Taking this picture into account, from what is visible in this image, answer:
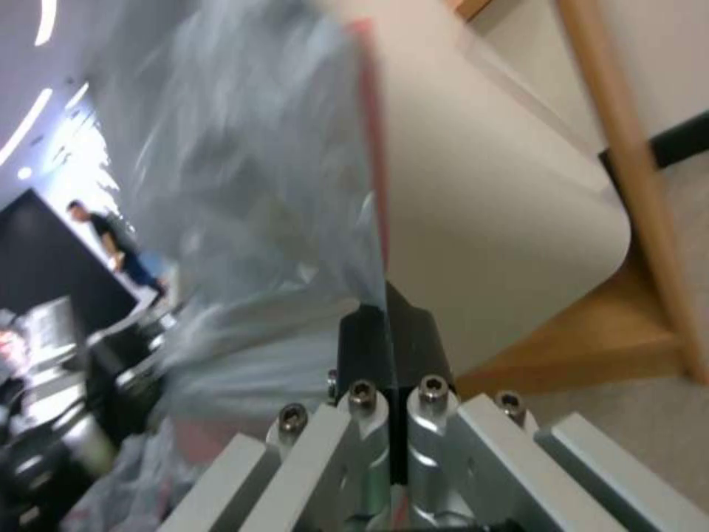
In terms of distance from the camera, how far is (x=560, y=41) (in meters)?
0.325

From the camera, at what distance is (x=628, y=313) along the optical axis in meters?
0.475

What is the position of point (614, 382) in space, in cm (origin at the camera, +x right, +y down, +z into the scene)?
(36.9, 12.2, 50.0)

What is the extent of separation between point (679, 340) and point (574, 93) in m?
0.281

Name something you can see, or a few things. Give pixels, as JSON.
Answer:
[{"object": "pink-red rim band", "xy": [374, 148]}]

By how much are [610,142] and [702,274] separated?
0.299 meters

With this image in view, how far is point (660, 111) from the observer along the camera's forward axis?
65.2cm

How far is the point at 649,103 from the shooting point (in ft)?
2.132

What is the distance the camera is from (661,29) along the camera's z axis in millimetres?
590

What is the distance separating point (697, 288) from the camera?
19.63 inches

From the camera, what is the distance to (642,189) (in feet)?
1.238

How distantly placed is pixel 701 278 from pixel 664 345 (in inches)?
5.34

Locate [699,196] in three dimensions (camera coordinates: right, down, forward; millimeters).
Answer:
(560, -86, 574)

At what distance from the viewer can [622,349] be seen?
1.531 feet

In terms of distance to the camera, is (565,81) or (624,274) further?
(624,274)

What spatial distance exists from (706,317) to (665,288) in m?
0.124
